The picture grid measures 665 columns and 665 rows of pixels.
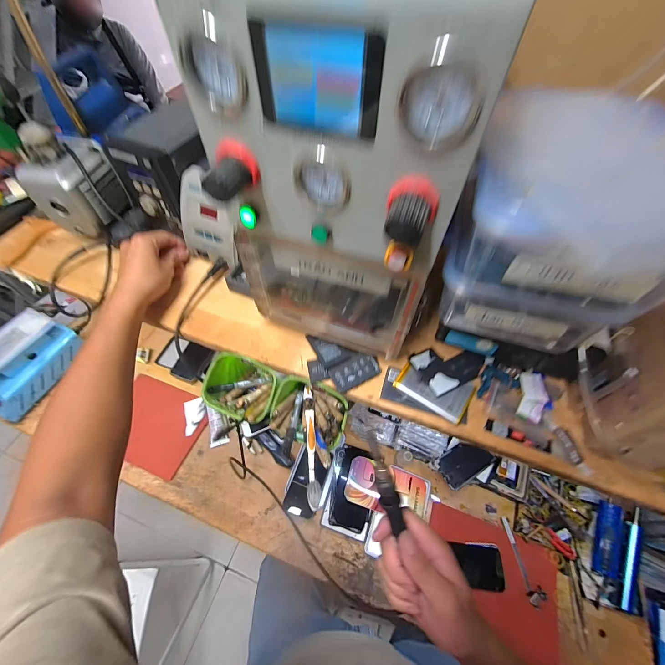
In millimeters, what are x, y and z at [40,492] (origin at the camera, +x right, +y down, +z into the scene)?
(-266, 146, 274)

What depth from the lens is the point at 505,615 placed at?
53.9 cm

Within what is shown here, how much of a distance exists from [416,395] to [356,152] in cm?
28.6

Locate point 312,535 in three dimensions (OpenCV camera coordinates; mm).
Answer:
(-41, 416, 616)

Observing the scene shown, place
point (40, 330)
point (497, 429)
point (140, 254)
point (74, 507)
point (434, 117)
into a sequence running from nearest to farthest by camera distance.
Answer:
point (434, 117)
point (74, 507)
point (497, 429)
point (140, 254)
point (40, 330)

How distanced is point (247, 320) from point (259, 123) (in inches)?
11.56

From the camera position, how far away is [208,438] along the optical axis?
2.392 ft

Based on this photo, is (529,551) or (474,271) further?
(529,551)

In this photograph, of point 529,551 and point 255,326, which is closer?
point 255,326

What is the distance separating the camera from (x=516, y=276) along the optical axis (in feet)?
0.774

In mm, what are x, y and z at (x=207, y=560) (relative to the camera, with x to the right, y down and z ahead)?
(-459, 834, 1100)

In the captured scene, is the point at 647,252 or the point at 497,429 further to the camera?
the point at 497,429

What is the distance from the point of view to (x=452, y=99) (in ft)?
0.558

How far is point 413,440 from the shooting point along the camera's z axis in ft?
2.114

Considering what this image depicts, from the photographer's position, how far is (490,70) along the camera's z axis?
0.500ft

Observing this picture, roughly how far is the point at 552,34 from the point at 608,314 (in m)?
0.489

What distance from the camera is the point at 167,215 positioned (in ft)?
1.628

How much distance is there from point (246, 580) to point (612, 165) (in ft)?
4.666

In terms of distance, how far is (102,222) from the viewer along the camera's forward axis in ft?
1.651

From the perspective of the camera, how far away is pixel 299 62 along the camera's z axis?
17.8 centimetres

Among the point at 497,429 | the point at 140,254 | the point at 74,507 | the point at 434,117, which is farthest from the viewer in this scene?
the point at 140,254

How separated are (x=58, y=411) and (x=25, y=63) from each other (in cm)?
171.2

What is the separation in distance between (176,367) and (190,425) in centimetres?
18.0
